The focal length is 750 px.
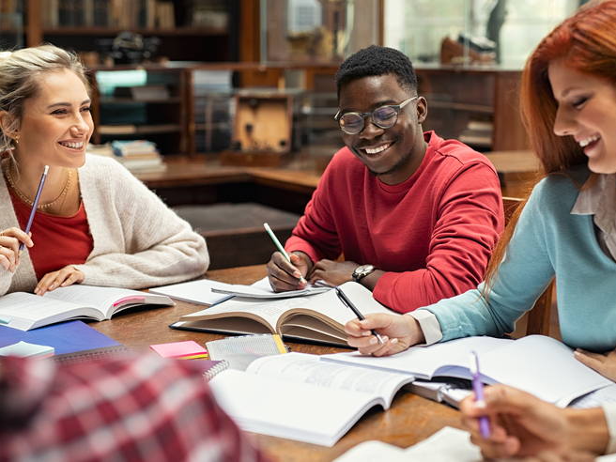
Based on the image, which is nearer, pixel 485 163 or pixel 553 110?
pixel 553 110

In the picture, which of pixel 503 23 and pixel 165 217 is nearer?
pixel 165 217

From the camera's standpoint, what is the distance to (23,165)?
6.85ft

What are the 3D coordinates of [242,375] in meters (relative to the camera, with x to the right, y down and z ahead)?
(-0.11, 0.24, 1.25)

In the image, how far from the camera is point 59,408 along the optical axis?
61 centimetres

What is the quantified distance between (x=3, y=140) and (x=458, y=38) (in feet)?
9.28

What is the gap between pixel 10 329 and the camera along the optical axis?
1.62m

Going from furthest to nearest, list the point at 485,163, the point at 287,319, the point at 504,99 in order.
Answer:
the point at 504,99 → the point at 485,163 → the point at 287,319

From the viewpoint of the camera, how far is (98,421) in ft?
2.05

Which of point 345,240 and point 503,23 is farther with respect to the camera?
point 503,23

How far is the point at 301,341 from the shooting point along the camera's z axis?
1519 millimetres

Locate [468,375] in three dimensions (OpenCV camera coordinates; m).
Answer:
(0.26, 0.24, 1.23)

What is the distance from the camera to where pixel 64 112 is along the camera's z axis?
2.06 metres

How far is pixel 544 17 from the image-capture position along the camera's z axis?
3.99 meters

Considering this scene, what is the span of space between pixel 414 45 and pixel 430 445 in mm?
3652

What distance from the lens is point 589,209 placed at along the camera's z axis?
133 centimetres

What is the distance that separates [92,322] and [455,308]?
81 centimetres

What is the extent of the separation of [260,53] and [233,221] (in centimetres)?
279

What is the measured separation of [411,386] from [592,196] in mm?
471

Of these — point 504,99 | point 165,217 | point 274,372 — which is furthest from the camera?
point 504,99

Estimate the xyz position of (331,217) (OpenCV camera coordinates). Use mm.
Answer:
(70, -40, 2199)

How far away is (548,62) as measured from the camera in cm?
127

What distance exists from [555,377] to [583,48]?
0.53 meters
